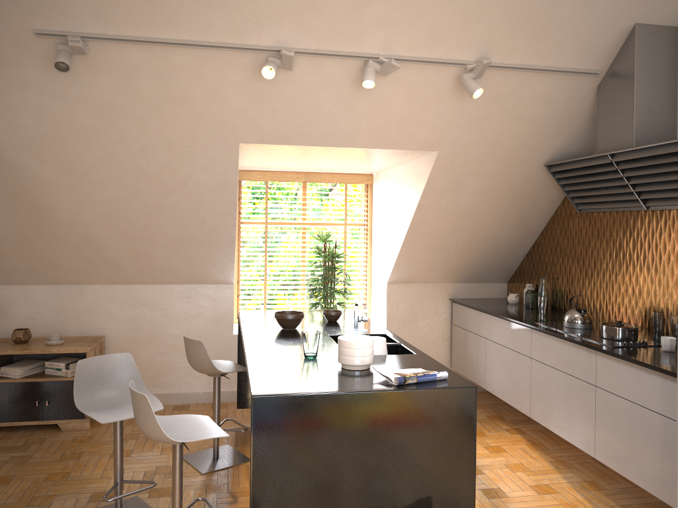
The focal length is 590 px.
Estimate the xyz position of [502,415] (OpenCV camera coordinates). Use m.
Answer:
(1.42, 1.62, 5.09)

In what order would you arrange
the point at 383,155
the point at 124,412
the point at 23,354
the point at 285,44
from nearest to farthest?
the point at 124,412, the point at 285,44, the point at 383,155, the point at 23,354

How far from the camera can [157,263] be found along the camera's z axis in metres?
5.03

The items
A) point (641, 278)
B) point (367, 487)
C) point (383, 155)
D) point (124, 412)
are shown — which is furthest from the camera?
point (383, 155)

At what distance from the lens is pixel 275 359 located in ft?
10.1

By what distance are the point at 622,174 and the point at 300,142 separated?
7.08ft

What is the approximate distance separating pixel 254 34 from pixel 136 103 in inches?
35.7

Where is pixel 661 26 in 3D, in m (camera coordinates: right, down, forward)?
(2.03, -1.28, 3.69)

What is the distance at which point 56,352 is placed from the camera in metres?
4.55

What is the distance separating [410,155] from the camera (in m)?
4.64

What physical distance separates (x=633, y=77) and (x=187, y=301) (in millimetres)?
3954

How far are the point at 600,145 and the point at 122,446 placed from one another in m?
3.53

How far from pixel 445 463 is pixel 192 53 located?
263 centimetres

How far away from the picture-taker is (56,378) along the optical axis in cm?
456

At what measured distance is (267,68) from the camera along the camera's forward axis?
3.43m

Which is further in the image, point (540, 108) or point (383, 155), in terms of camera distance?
point (383, 155)

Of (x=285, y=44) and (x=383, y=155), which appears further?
(x=383, y=155)

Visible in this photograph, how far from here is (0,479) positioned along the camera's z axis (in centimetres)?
370

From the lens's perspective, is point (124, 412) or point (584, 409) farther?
point (584, 409)

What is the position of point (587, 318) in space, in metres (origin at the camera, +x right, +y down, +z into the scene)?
(1.73, 0.62, 4.08)

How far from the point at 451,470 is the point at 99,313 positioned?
3.68 meters

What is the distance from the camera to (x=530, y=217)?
510cm

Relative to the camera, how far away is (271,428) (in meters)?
2.44
